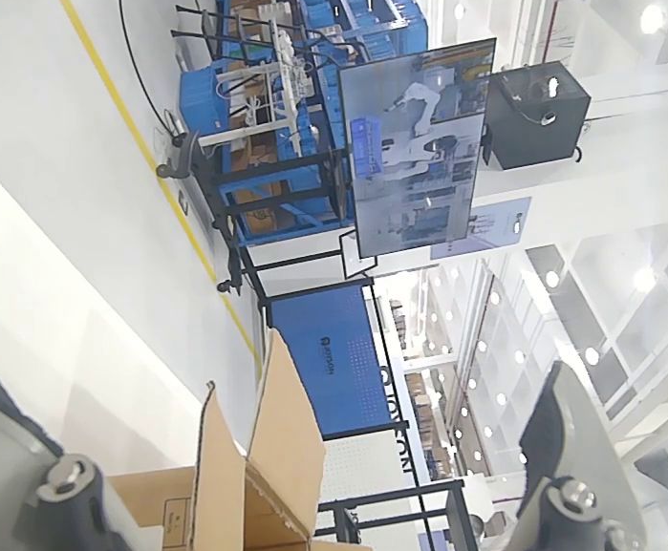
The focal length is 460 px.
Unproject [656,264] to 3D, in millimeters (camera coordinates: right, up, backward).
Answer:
(3146, 122, -4484)

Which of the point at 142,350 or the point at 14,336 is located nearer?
the point at 14,336

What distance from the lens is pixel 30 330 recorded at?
0.342 metres

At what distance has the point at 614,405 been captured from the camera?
4905 mm

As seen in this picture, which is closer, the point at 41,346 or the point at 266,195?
the point at 41,346

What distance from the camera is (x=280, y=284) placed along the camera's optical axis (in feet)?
14.104

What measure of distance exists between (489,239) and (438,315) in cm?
223.6

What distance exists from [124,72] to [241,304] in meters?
1.804

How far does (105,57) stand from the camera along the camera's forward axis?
218.7 centimetres

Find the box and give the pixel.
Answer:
(278, 503)

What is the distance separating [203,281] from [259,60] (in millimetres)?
1887

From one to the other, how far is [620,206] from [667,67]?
129.5 centimetres

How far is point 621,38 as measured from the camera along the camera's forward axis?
4440 mm

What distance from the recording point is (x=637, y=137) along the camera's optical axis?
3795 millimetres

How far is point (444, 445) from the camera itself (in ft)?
19.151

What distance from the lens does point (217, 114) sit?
3.242 m

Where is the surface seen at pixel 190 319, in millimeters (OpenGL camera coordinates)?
(-799, -242, -2531)

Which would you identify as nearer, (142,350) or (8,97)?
(142,350)
